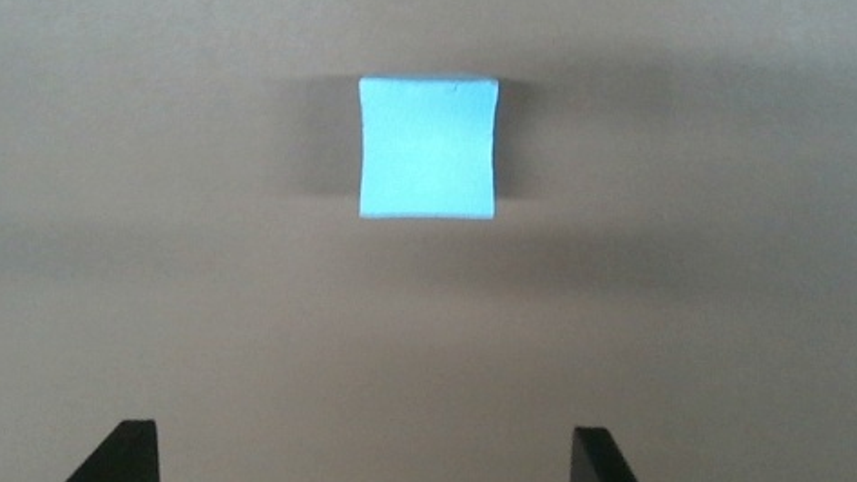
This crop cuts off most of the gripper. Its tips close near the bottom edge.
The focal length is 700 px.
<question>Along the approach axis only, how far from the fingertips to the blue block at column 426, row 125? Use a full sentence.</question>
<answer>The remaining forward travel before the fingers are even with the blue block at column 426, row 125 is 14 cm.</answer>
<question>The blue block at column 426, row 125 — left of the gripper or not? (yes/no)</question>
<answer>No.</answer>
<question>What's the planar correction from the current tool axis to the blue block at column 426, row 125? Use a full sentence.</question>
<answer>Aligning the claw with the blue block at column 426, row 125 in the gripper's frame takes 2 cm to the right and 8 cm up.</answer>
